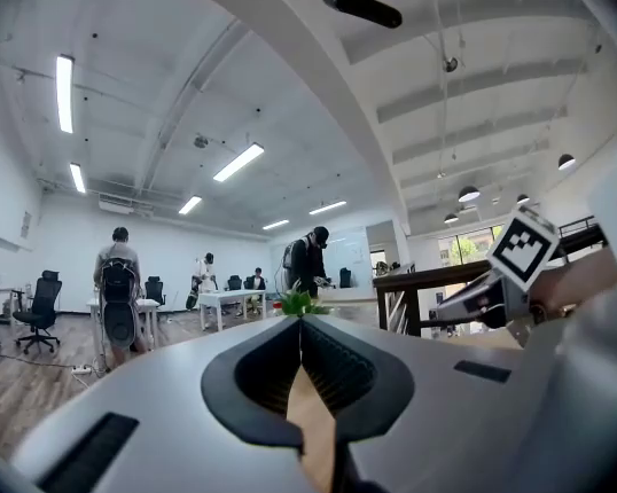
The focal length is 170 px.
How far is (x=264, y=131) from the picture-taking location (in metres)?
2.78

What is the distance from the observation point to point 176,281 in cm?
464.9

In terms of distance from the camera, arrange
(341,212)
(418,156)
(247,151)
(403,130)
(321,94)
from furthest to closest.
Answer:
(341,212)
(418,156)
(403,130)
(247,151)
(321,94)

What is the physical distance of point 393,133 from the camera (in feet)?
10.22

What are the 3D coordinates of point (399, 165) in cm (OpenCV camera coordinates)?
(249.2, -214.6, 410.6)

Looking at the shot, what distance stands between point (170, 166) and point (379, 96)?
4607 millimetres

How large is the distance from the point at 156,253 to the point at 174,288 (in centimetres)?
122.2

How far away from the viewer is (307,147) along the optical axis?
3.42m

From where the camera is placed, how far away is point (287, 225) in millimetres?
6717

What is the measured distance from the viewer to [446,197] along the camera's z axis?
5.54 m

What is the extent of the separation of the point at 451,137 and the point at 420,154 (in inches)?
35.02

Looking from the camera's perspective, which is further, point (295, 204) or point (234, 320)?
point (295, 204)

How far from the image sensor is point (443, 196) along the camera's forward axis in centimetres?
555.9

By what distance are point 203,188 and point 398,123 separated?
5.19 metres

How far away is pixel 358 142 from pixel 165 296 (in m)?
5.85

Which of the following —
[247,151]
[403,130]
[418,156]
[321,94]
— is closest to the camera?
[321,94]

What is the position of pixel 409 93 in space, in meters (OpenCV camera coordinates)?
(1.837, -2.645, 2.145)

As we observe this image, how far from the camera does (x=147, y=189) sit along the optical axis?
11.104ft

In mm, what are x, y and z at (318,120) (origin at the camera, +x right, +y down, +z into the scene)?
(199, -2274, 2683)

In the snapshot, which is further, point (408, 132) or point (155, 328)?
point (408, 132)

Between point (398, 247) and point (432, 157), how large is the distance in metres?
2.74

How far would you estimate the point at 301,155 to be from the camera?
3679 mm

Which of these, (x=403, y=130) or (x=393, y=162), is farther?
(x=393, y=162)
